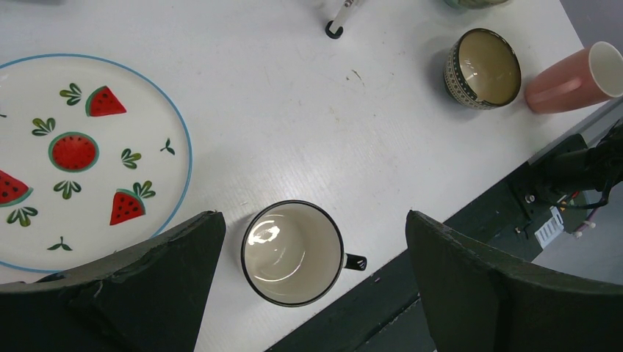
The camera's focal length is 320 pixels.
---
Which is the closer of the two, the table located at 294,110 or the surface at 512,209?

The table located at 294,110

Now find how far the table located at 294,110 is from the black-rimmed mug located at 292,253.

Roughly 171mm

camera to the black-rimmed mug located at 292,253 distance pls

Roughly 343mm

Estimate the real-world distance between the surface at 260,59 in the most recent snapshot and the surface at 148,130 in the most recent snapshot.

Roughly 155mm

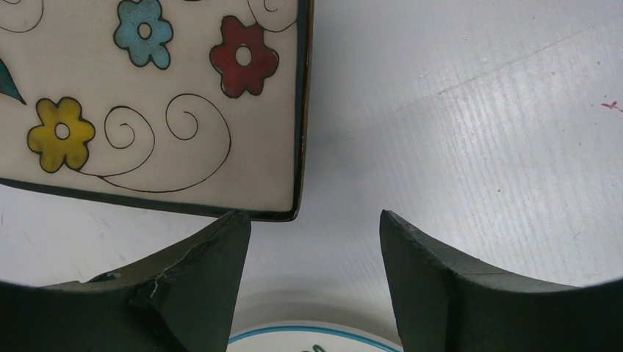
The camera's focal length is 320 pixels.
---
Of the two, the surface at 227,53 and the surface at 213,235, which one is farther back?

The surface at 227,53

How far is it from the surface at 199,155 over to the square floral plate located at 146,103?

Roughly 44mm

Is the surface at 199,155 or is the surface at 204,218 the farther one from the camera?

The surface at 204,218

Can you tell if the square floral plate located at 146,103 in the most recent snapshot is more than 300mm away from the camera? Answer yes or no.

No

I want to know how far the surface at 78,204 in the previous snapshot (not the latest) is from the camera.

Roughly 298mm

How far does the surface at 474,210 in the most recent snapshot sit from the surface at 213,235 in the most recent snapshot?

Roughly 131mm

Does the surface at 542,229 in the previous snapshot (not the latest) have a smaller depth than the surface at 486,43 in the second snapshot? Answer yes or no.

No

